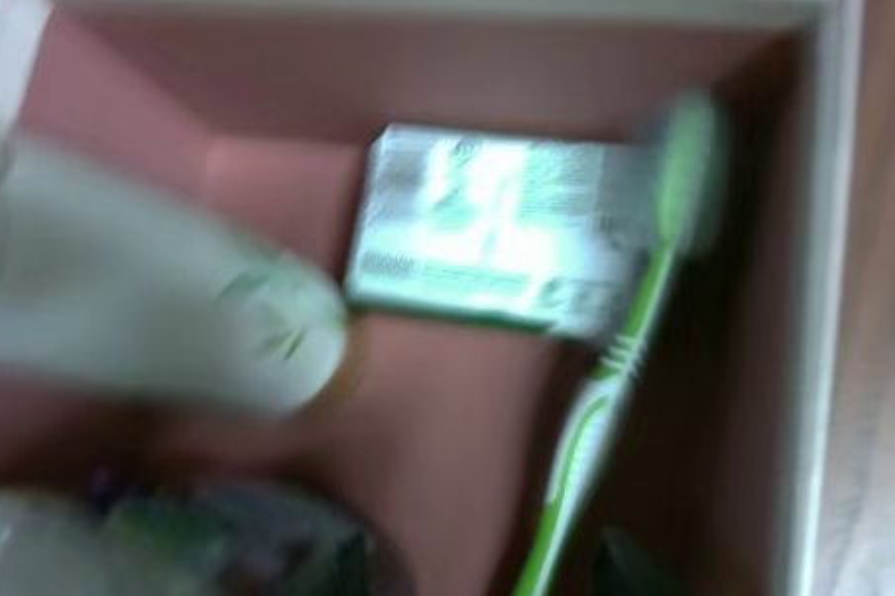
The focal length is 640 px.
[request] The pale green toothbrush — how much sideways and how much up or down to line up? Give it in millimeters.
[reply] 59 to the right and 45 up
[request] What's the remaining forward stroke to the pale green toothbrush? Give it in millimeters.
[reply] 96
